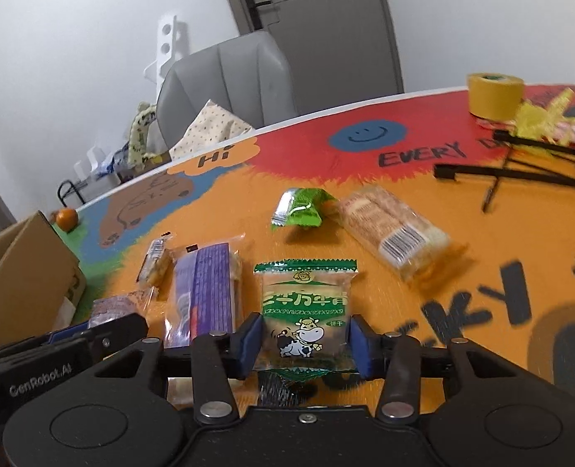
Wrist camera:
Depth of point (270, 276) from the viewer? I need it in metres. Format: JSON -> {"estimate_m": 0.156}
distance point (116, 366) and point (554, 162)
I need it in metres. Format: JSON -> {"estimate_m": 0.361}
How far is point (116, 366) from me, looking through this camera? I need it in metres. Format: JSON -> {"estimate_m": 0.075}
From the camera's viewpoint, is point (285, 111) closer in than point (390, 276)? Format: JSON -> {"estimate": false}
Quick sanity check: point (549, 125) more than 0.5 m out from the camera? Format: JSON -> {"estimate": false}
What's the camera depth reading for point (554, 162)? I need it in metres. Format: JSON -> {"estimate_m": 0.217}
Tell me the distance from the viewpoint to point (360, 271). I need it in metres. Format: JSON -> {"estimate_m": 0.198}
